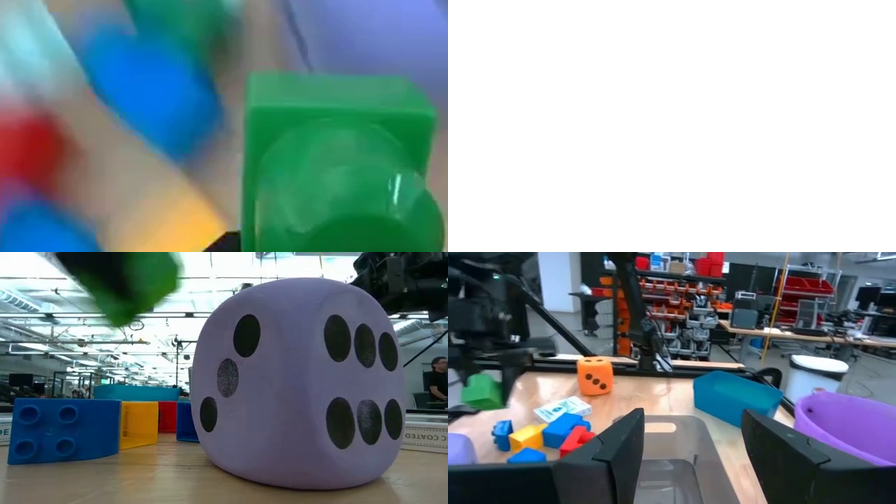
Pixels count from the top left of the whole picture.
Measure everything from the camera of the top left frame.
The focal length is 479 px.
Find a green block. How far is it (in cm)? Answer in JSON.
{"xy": [333, 213], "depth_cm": 6.7}
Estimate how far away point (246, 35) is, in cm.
21.9
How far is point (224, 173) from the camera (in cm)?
20.6
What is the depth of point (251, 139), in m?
0.08
